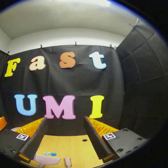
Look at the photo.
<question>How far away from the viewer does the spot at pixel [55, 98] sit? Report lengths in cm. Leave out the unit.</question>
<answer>82.1</answer>
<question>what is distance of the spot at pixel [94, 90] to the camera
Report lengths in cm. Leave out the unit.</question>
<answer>92.9</answer>
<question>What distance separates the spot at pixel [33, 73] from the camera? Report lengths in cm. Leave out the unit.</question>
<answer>81.8</answer>
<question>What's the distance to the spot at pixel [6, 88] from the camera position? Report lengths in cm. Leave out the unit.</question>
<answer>65.8</answer>
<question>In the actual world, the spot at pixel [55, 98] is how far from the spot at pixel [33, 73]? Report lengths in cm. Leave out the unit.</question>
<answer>49.0</answer>
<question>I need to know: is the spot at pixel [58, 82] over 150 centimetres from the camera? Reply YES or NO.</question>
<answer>NO</answer>
